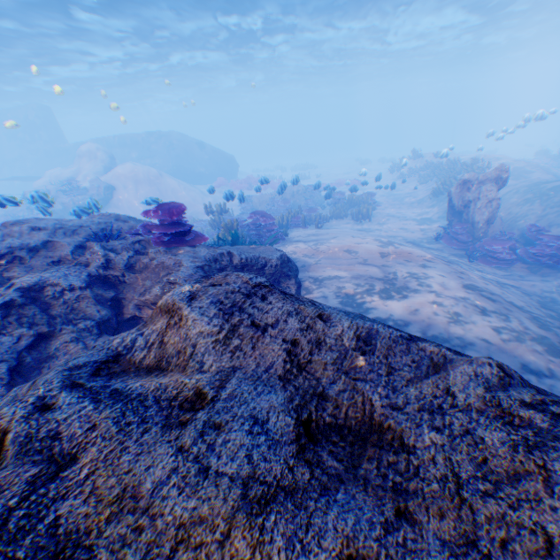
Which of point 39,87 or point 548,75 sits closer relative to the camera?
point 39,87

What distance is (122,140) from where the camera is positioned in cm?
3057

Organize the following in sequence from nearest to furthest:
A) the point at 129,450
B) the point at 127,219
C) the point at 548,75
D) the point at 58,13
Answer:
the point at 129,450
the point at 127,219
the point at 58,13
the point at 548,75

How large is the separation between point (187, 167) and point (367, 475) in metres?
33.1

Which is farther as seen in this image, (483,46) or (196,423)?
(483,46)

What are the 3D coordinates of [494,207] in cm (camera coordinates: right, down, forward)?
(778, -263, 1025)

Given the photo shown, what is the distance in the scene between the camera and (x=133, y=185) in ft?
66.6

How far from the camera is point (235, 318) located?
5.90 feet

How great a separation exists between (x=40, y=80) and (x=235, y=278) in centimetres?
4338

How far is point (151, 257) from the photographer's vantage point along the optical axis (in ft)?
15.2

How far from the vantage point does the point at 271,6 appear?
1914 cm

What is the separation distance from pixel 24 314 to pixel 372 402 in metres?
4.26

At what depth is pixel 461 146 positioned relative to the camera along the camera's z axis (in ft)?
174

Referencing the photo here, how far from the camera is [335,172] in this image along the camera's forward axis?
117ft

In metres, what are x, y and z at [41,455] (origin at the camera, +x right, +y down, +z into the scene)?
(-0.97, 0.71, 1.15)

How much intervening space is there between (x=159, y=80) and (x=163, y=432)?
148 feet

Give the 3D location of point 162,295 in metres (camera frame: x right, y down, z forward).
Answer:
(-1.66, 0.21, 3.99)

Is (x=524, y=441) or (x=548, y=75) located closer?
(x=524, y=441)

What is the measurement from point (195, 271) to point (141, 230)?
2271 mm

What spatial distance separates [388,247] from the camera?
27.0 feet

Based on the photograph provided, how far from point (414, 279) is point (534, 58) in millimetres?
71538

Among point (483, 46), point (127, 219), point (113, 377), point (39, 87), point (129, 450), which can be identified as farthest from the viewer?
point (483, 46)

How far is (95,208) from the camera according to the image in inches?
352
